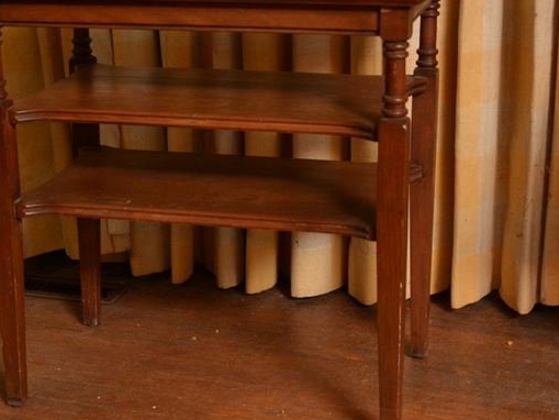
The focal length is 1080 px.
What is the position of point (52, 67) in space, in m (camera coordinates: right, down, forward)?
(-0.55, -0.35, 2.61)

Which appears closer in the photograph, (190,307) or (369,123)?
(369,123)

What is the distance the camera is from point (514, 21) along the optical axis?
235 cm

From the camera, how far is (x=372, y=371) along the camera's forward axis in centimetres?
225

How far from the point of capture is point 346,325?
2.44m

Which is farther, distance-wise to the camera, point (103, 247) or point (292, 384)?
point (103, 247)

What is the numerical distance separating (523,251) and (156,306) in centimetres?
85

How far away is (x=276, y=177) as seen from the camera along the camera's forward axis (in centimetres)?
216

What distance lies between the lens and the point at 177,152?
2362 mm

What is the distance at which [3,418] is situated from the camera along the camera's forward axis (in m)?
2.08

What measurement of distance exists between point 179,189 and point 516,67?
31.8 inches

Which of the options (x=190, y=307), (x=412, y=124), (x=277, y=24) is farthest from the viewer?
(x=190, y=307)

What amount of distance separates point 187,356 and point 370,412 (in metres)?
0.43

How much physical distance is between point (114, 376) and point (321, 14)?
0.90 metres

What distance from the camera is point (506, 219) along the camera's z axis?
2465mm

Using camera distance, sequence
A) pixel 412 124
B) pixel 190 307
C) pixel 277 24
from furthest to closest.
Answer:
pixel 190 307 > pixel 412 124 > pixel 277 24

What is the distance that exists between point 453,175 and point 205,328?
66 cm

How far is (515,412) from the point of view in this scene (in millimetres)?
2089

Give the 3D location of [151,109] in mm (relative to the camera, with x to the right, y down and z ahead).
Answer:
(-229, -179, 1920)

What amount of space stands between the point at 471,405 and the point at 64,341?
0.89 meters

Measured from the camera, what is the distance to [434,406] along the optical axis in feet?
6.94

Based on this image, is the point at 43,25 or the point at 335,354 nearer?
the point at 43,25

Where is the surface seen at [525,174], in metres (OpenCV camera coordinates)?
(0.54, -0.08, 2.39)
